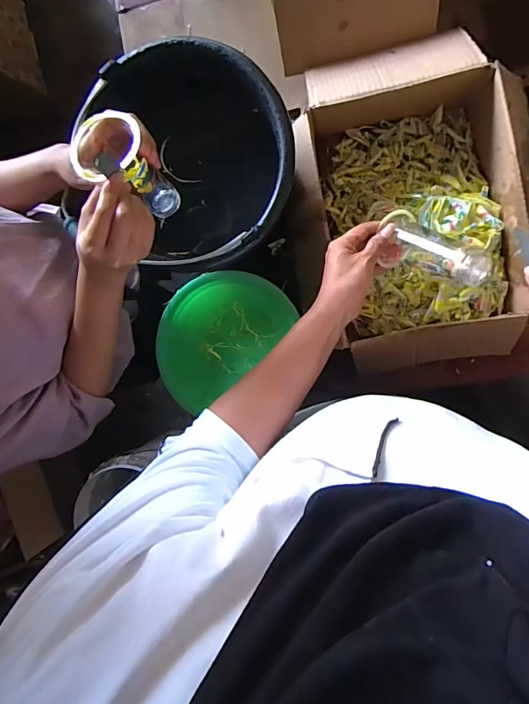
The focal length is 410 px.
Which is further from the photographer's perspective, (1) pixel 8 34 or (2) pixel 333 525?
(1) pixel 8 34

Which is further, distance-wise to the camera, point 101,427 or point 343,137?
point 101,427

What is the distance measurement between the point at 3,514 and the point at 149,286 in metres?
0.669

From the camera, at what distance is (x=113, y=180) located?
0.353m

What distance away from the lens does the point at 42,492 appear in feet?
3.784

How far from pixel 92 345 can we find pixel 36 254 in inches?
5.03

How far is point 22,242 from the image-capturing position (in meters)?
0.458

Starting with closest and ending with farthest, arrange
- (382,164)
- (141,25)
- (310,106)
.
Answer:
(310,106)
(382,164)
(141,25)

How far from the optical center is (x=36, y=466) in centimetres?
112.2

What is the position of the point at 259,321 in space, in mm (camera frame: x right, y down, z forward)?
(-8, -54, 674)

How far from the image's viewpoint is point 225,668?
19.0cm

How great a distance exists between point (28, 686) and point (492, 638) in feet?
0.651

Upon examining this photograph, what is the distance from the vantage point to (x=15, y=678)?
192 millimetres

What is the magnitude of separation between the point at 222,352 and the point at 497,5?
27.39 inches

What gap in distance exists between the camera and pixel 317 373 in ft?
1.541

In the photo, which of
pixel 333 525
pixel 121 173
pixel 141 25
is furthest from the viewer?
pixel 141 25

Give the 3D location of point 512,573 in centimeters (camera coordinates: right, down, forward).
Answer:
(12.0, 10.5, 21.7)

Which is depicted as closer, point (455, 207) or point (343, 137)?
point (455, 207)

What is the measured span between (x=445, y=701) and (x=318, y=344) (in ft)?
1.028

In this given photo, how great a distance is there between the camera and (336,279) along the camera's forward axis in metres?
0.446

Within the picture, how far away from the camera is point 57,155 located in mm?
427

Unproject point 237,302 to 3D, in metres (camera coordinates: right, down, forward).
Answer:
(-0.044, -0.084, 0.670)
